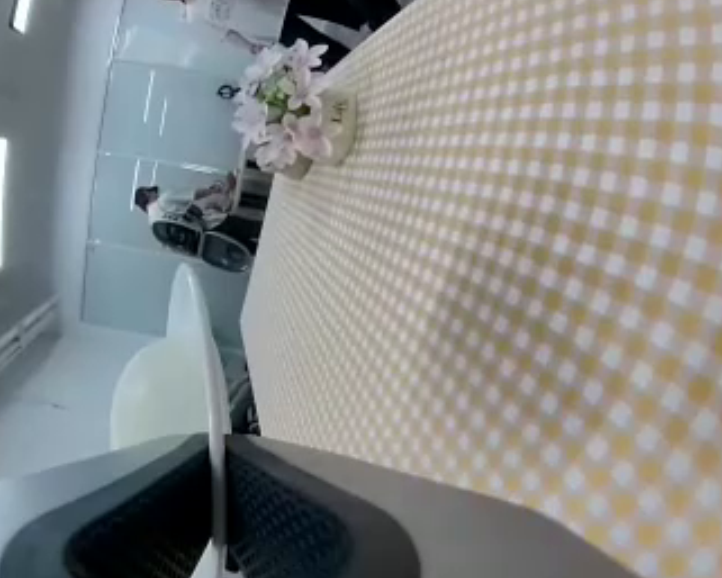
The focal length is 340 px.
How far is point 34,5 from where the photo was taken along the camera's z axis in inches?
72.58

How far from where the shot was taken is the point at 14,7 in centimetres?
117.7

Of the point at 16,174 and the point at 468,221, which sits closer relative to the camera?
the point at 468,221

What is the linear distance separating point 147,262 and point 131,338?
106.8 cm

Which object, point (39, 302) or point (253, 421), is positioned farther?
point (39, 302)

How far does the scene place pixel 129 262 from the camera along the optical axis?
10.809 feet

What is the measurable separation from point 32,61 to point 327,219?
442.2 centimetres

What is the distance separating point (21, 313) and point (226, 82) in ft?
12.900

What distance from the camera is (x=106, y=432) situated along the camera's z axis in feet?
7.495

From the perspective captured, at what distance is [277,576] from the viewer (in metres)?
0.086

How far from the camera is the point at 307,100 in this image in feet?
1.420

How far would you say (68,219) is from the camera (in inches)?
112.10

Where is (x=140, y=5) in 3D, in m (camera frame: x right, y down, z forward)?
(-2.123, -3.198, 2.464)

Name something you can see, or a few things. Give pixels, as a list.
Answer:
- cloth (583, 221)
- plate (203, 354)

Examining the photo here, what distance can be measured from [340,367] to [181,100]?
3784 millimetres

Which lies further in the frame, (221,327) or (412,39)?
(221,327)

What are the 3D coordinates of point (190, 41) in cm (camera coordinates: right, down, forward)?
(-163.9, -274.1, 282.5)

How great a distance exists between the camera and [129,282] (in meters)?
3.369
